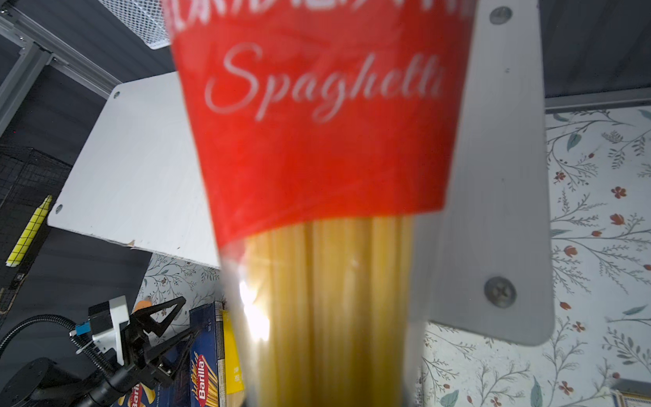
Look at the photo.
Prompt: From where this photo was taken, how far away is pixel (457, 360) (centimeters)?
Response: Estimated at 40.0 cm.

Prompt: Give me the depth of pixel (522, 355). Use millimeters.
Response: It's 371 mm away.

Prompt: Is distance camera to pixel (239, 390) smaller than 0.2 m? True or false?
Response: false

